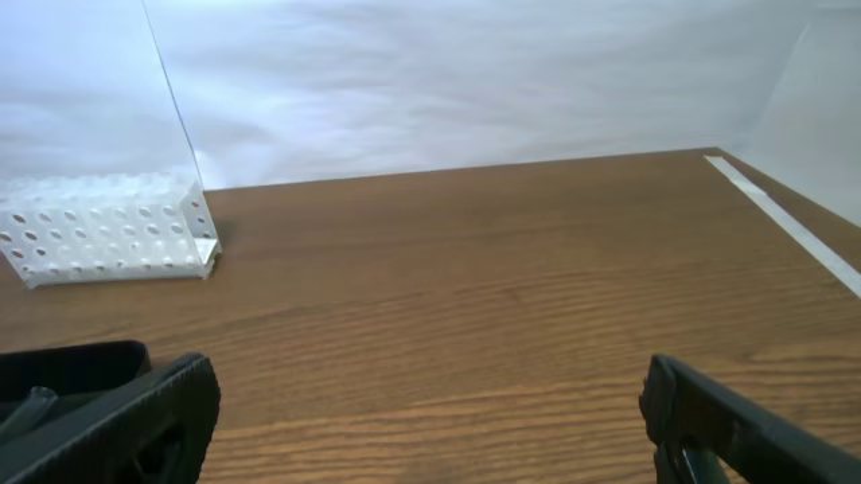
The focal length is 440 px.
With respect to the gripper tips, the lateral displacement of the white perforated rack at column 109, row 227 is 32cm to the left.
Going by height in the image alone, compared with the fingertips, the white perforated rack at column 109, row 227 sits higher.
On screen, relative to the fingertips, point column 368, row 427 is lower.
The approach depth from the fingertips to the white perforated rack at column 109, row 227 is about 27cm.
